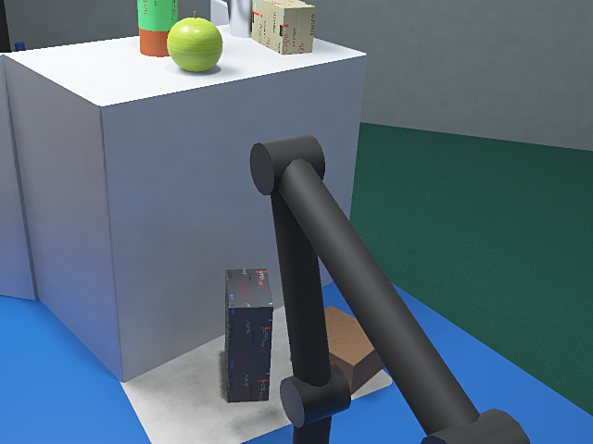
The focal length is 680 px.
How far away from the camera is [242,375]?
0.996 m

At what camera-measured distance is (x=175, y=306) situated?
1057mm

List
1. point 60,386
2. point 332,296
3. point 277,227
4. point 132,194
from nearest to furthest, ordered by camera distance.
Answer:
point 277,227 < point 132,194 < point 60,386 < point 332,296

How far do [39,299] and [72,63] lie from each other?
460 millimetres

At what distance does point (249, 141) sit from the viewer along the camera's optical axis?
40.55 inches

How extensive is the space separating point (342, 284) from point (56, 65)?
1.957 ft

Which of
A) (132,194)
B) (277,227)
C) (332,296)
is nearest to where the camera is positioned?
(277,227)

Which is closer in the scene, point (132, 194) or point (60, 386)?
point (132, 194)

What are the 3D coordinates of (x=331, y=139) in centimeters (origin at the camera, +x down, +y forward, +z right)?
(-14.2, 115.9, 5.9)

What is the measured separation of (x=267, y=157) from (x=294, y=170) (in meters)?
0.033

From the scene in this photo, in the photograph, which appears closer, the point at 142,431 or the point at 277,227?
the point at 277,227

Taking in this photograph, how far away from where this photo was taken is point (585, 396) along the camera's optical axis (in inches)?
82.89

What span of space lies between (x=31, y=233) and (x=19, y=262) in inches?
2.61

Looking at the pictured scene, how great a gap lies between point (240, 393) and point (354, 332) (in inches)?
8.20

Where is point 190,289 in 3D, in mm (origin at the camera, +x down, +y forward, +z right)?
(107, 1065, -167)

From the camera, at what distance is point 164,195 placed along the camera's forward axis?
95.6cm

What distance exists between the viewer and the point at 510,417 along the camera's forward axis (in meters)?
0.522

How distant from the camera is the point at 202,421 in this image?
983mm

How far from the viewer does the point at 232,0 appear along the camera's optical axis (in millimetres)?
1162

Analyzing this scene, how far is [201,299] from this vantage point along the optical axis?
3.578ft

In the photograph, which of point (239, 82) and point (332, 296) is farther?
point (332, 296)

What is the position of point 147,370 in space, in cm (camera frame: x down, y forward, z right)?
(23.5, 106.9, -23.5)

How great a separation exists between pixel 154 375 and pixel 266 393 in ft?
0.605
